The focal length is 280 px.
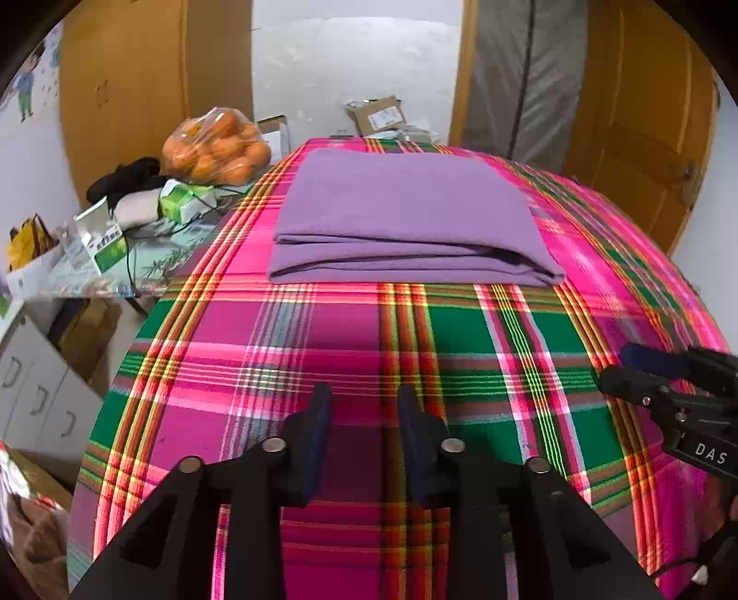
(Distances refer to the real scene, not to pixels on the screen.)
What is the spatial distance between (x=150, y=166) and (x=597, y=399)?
36.49 inches

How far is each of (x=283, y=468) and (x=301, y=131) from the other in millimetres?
1467

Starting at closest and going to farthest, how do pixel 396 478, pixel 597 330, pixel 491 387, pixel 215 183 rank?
1. pixel 396 478
2. pixel 491 387
3. pixel 597 330
4. pixel 215 183

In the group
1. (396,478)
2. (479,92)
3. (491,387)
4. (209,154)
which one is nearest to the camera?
(396,478)

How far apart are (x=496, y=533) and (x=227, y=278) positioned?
20.5 cm

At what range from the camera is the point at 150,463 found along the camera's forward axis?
9.4 cm

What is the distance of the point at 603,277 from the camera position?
8.54 inches

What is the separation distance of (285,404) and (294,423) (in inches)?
1.74

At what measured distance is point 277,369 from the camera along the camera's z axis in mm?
138

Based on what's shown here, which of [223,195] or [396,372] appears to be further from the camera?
[223,195]

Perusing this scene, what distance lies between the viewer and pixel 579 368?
0.14m

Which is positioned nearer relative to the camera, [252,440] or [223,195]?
[252,440]

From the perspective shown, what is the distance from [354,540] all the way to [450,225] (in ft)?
0.62

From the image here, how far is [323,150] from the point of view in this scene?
26.0cm

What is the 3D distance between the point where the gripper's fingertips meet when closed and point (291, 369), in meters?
0.04

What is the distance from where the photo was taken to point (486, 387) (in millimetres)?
136

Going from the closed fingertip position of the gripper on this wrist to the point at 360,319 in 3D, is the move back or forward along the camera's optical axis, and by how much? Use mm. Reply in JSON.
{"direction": "forward", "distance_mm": 34}

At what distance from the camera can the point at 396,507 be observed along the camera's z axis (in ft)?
0.32

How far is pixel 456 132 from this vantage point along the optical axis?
3.605ft

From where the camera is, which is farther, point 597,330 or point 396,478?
point 597,330

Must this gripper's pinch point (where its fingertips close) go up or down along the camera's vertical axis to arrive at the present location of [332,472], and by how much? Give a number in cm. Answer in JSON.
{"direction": "down", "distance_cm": 3.0}

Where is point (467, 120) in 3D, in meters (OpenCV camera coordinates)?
(0.560, -1.101, 1.235)

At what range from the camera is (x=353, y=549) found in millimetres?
83

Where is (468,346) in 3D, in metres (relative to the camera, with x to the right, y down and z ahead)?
(0.058, 0.017, 0.154)

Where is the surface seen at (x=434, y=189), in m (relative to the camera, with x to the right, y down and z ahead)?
(0.055, -0.105, 0.212)

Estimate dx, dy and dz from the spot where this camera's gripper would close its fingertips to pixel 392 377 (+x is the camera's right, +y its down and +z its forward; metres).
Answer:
(0.013, -0.005, 0.009)

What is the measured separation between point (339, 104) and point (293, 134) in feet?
0.91
